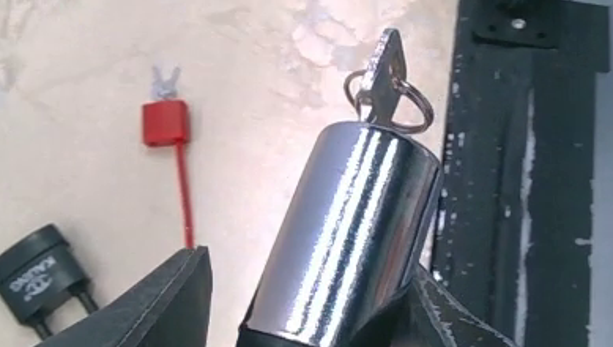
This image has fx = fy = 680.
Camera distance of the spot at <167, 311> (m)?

0.110 m.

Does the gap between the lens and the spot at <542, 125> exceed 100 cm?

No.

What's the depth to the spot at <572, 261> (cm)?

47.9 cm.

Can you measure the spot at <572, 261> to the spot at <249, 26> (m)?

0.315 m.

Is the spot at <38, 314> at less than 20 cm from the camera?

No.

